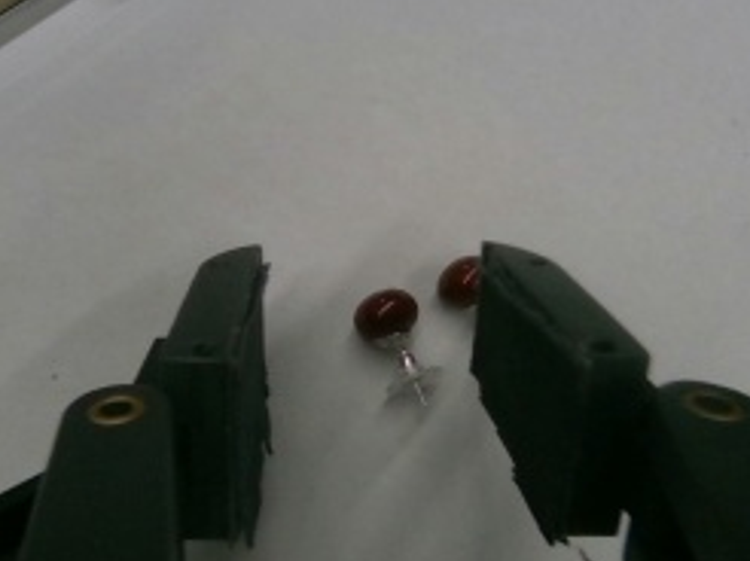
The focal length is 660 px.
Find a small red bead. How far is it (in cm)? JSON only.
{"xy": [388, 309], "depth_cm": 11.6}
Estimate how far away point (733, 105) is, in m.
0.157
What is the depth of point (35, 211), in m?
0.126
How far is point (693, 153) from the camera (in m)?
0.149
